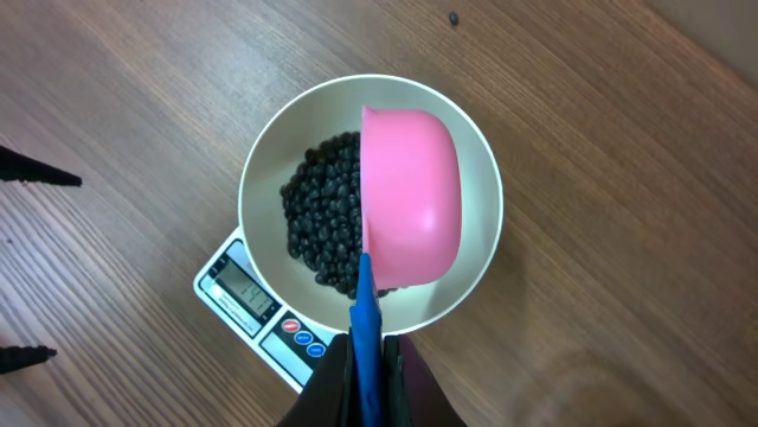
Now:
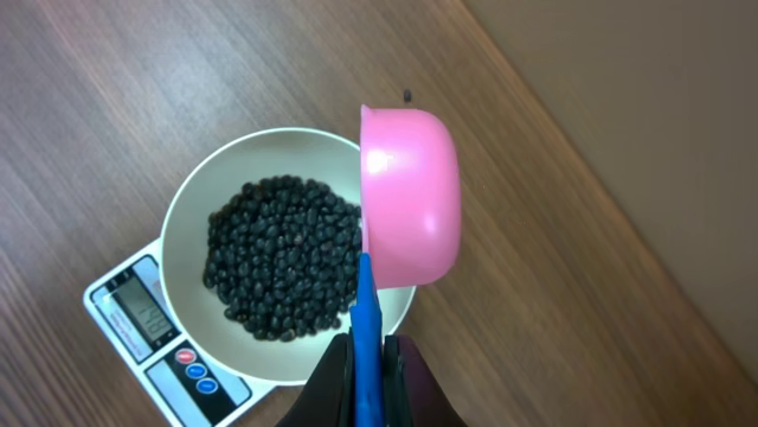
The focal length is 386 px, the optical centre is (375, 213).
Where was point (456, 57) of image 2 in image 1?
out of view
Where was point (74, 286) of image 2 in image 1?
[184, 279]
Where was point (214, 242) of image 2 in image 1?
[291, 213]
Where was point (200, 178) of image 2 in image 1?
[261, 152]
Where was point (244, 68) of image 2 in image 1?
[281, 39]
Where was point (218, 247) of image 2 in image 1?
[295, 217]
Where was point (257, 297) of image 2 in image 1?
[342, 258]
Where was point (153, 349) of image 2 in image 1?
[261, 323]
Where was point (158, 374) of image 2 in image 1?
[270, 344]
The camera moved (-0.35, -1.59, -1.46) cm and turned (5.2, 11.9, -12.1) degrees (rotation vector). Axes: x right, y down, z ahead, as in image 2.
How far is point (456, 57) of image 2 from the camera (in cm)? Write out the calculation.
Same point in image 1: out of view, so can't triangulate
Estimated depth ≈ 42.6 cm
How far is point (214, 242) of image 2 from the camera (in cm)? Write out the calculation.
Same point in image 1: (291, 213)
Lens distortion: small
With the camera's turn undone = (291, 213) rotated by (-5.2, -11.9, 12.1) degrees = (200, 221)
Disparity in y = 221 - 242 = -21 px
Pixels from centre = 221 - 213 = 8 px
Depth = (focal length * move down - pixels from centre * move ahead) / disparity = (386 * (-1.59) - 8 * (-1.46)) / (-21) = (-613.74 - (-11.68)) / (-21) = -602.06 / (-21) = 28.7 cm
